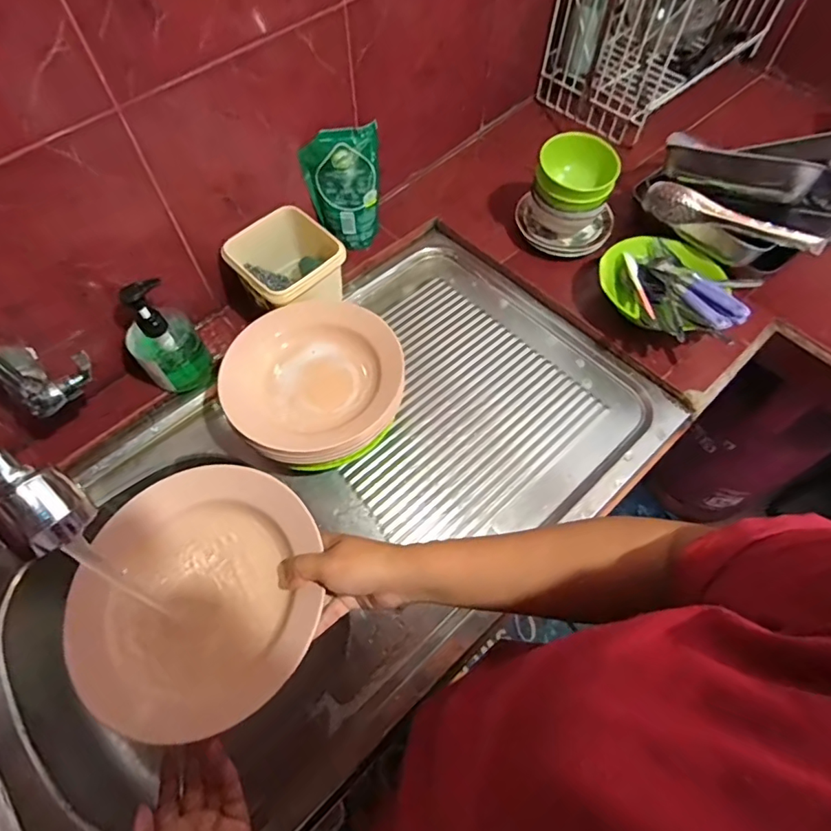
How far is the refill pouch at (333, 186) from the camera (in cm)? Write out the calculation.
Edge pixels: (336, 128), (353, 250)
Physical size ≈ 17.9 cm
Size in pixels = √((353 − 336)² + (250 − 128)²) = 123 px
Focal length ≈ 510 px
Depth = focal length × physical size / size in pixels = 510 × 17.9 / 123 = 74.2 cm
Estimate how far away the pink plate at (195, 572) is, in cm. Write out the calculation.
Edge pixels: (194, 467), (194, 741)
Physical size ≈ 24.0 cm
Size in pixels = 741 − 467 = 274 px
Depth = focal length × physical size / size in pixels = 510 × 24.0 / 274 = 44.7 cm
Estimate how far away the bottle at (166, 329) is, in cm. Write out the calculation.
Edge pixels: (123, 286), (200, 390)
Physical size ≈ 16.3 cm
Size in pixels = √((200 − 123)² + (390 − 286)²) = 129 px
Depth = focal length × physical size / size in pixels = 510 × 16.3 / 129 = 64.4 cm
